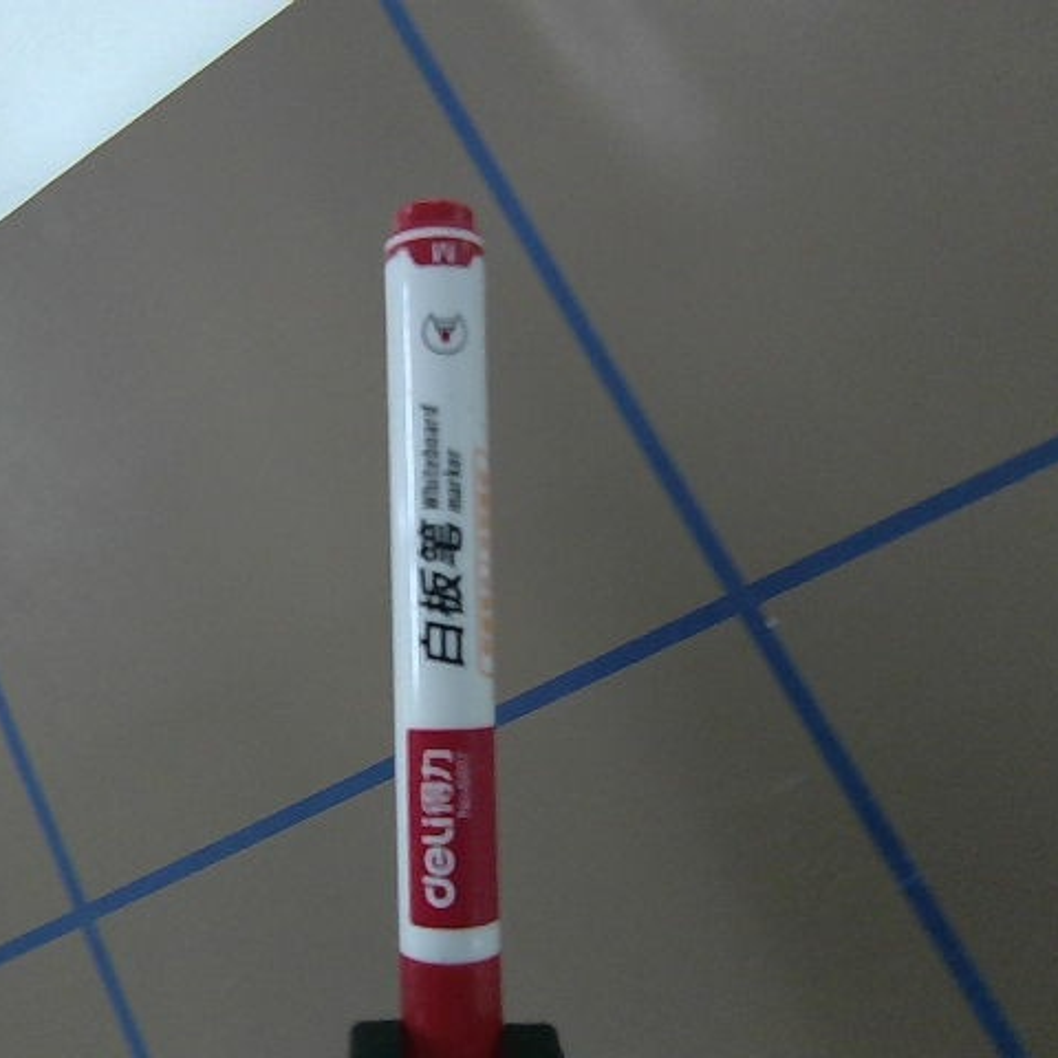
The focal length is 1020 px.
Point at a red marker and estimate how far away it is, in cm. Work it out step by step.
Location: (435, 285)
Opposite edges: (394, 630), (493, 628)
Size in the image = sqrt((493 - 394)^2 + (630 - 628)^2) = 99 px
True size: about 1.5 cm
Distance = focal length * true size / size in the image = 1020 * 1.5 / 99 = 15.5 cm
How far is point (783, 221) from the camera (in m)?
0.457
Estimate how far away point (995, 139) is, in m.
0.432
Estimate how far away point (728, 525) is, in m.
0.453
